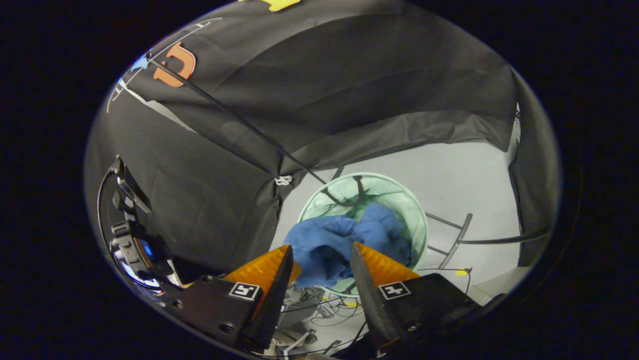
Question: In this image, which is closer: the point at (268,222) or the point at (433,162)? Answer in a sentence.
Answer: That's the point at (433,162).

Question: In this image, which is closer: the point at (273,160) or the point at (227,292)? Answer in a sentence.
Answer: That's the point at (227,292).

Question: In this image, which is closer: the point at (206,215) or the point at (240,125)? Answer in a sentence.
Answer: That's the point at (240,125).

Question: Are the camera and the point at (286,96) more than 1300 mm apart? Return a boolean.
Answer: false

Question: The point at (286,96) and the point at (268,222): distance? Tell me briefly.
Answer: roughly 890 mm

